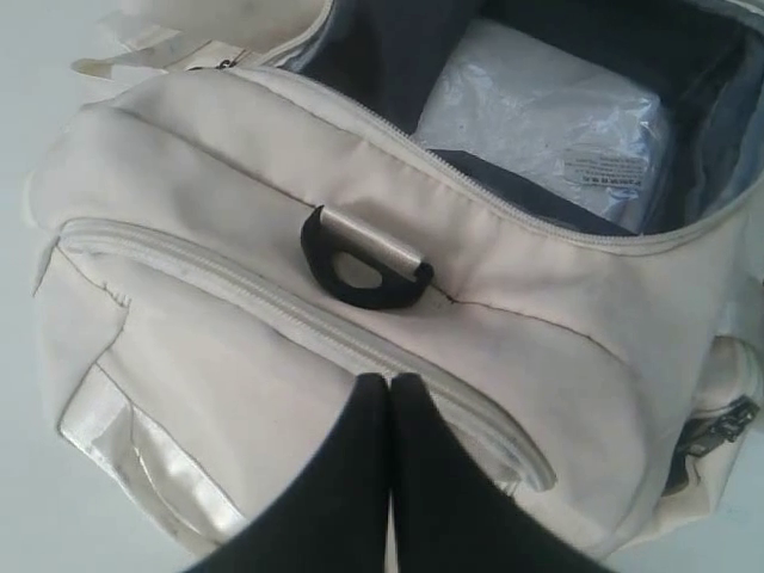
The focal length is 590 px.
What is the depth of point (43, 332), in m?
0.325
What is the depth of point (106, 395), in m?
0.309
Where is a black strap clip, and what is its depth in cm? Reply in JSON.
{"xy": [358, 270], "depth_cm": 20.2}
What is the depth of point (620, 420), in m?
0.184
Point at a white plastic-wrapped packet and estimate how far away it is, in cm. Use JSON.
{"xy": [542, 118], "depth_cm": 42.7}
